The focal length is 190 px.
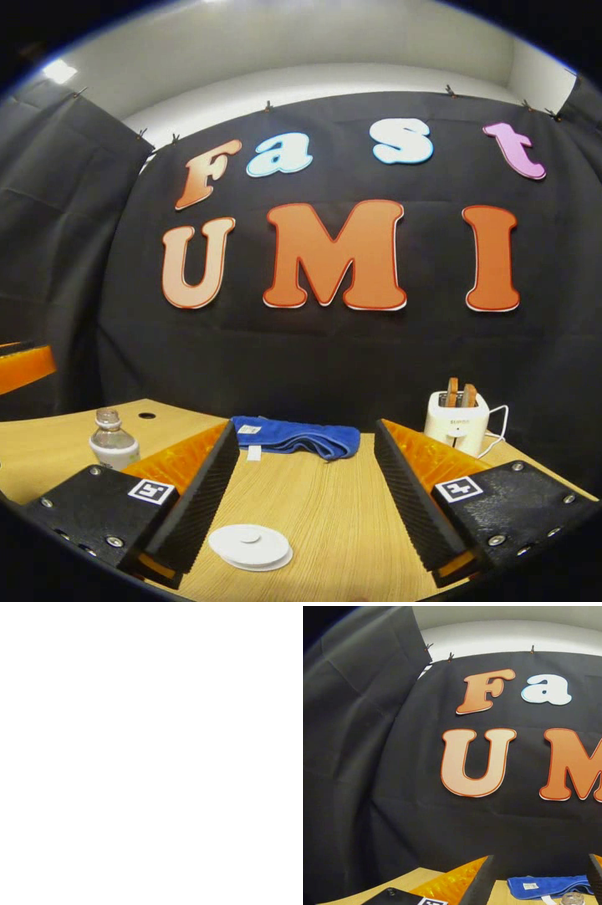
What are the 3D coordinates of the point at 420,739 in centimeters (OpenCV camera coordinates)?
(-14.6, -7.9, 84.6)

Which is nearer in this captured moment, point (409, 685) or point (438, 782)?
point (438, 782)

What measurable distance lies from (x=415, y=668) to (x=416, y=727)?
0.55 meters

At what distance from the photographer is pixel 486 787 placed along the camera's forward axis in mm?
637

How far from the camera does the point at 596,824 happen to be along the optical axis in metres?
0.45

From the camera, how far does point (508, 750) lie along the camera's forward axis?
26.07 inches

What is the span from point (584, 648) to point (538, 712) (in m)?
0.97

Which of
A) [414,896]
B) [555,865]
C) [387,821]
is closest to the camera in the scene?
[414,896]

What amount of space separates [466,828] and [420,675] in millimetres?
1090

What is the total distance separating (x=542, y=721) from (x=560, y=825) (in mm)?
449

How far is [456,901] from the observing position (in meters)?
0.07

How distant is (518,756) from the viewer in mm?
636

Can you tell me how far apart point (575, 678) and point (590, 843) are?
845 mm

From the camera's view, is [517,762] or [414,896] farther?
[517,762]

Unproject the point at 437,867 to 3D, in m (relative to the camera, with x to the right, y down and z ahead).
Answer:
(-0.113, 0.487, 0.646)

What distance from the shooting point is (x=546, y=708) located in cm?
68.2

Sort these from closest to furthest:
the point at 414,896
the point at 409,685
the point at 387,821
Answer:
the point at 414,896
the point at 387,821
the point at 409,685

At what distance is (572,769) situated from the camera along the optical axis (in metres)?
0.54

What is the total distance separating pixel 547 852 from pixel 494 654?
3.878 feet

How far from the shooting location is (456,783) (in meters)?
0.69

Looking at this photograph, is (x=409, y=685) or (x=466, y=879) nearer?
(x=466, y=879)

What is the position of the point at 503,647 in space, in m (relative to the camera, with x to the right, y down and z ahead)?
(0.277, -0.979, 1.250)

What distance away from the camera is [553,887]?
39.5 centimetres
